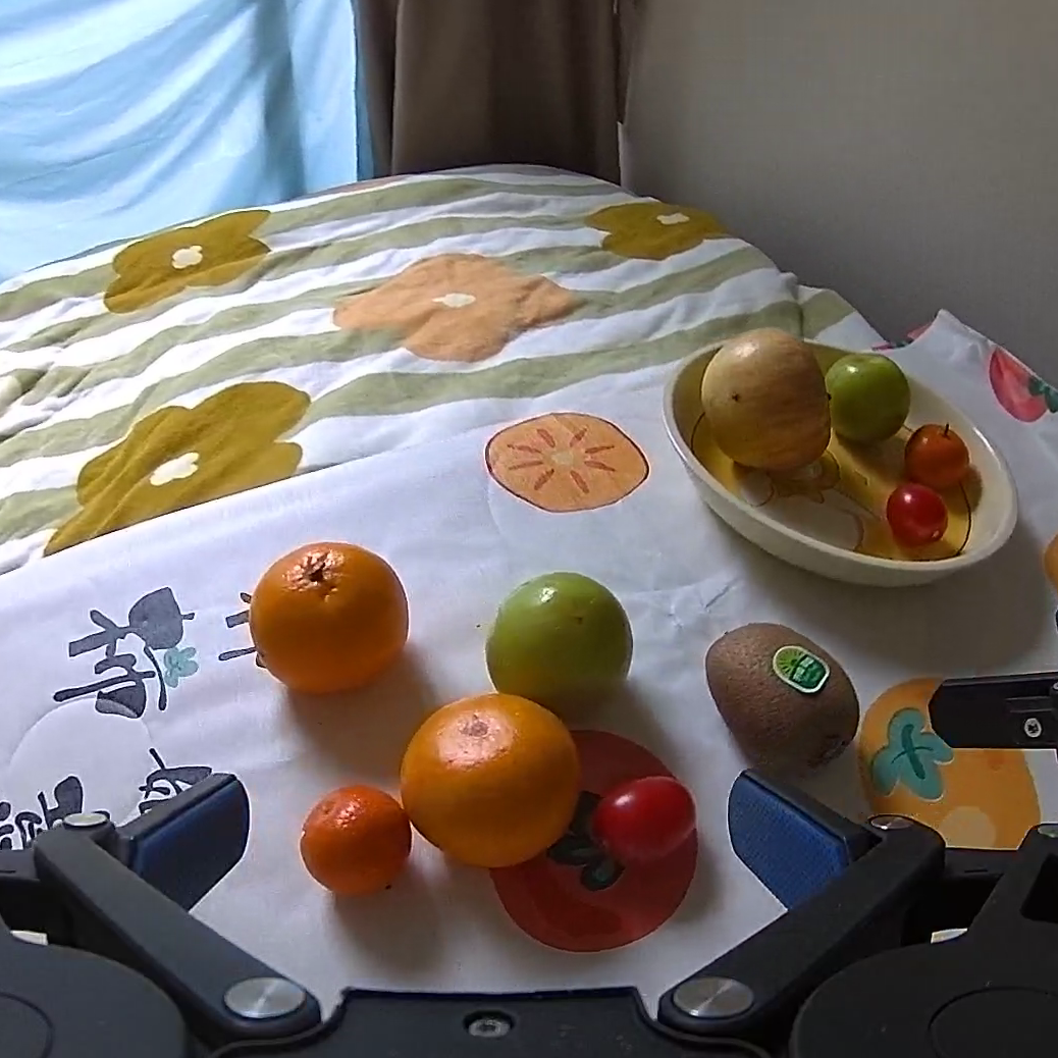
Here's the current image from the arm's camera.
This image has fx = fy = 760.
What's the straight distance from the green apple near (560, 635) over to the large round orange near (488, 779)?
Answer: 2.3 in
teleop here, will the small orange mandarin fit between the pads at 0.6 in open? Yes or no?
Answer: no
Work out how far the flowered striped quilt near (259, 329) is from the red cherry tomato near (643, 817).
Answer: 31.8 in
The flowered striped quilt — depth?
Answer: 33.6 in
closest to cam between the large round orange and the green apple?
Answer: the large round orange
